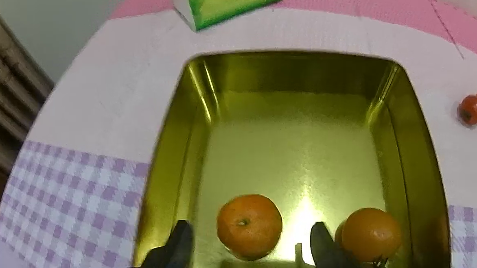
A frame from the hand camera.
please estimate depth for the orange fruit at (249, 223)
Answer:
138 millimetres
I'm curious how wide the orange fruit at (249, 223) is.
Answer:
38 millimetres
